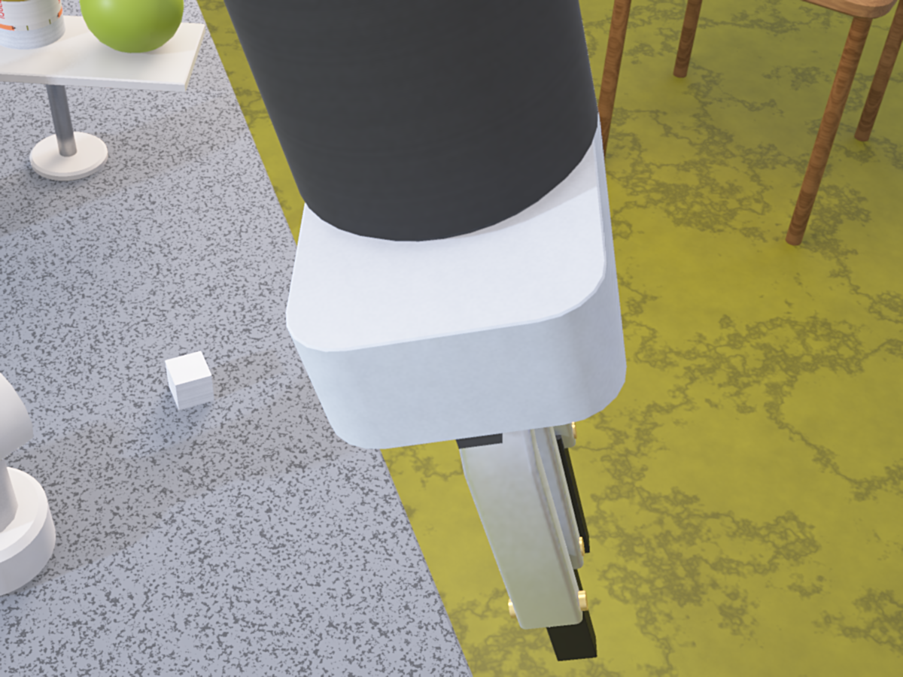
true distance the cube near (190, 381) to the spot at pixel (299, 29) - 59.7 cm
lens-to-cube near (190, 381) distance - 76.6 cm
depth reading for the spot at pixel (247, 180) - 95.5 cm
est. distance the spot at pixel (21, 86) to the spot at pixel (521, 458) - 90.4 cm
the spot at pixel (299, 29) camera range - 19.0 cm
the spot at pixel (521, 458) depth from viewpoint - 24.1 cm
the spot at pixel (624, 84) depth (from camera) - 246.5 cm
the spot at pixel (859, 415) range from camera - 183.7 cm
